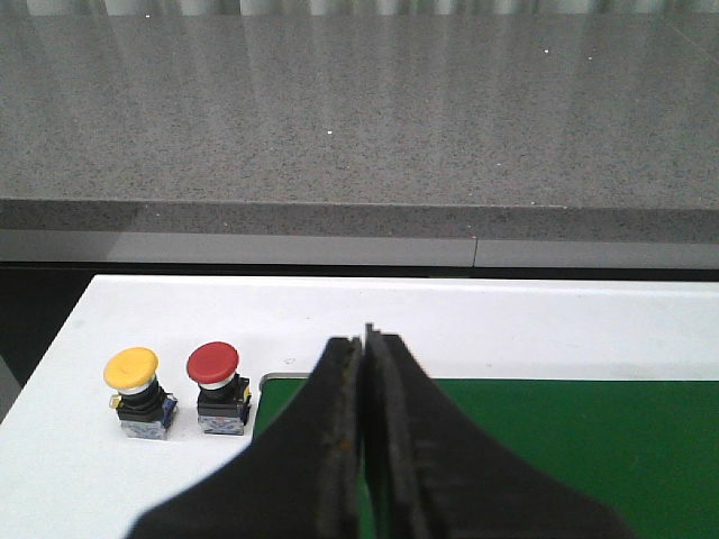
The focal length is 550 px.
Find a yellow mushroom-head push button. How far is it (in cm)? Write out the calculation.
Pixel: (146, 409)
Endpoints: (120, 351), (159, 438)
Size in the image = √((159 − 120)² + (438 − 351)²) = 95 px
Real size ≈ 7.9 cm
Distance = focal length × real size ÷ size in the image = 550 × 7.9 ÷ 95 = 45.7 cm
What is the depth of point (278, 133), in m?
0.66
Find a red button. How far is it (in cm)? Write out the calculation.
Pixel: (214, 362)
Endpoints: (188, 362), (238, 362)
Size in the image = 238 − 188 = 50 px
Real size ≈ 3.8 cm
Distance = focal length × real size ÷ size in the image = 550 × 3.8 ÷ 50 = 41.8 cm
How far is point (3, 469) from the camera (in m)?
0.43
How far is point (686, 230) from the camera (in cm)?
53.8
